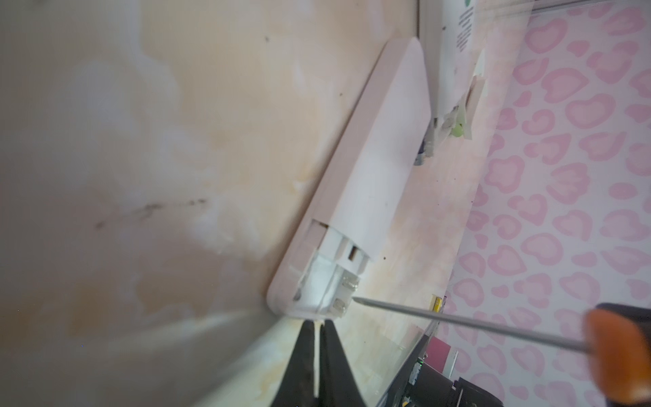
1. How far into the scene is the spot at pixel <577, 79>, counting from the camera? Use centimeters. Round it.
51 centimeters
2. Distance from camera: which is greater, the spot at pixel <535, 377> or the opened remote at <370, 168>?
the spot at pixel <535, 377>
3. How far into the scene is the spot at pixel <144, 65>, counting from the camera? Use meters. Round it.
0.05 meters
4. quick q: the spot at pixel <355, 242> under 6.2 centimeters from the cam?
nope
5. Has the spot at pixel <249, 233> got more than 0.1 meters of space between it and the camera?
nope
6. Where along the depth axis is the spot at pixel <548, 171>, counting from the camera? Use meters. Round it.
0.54 meters
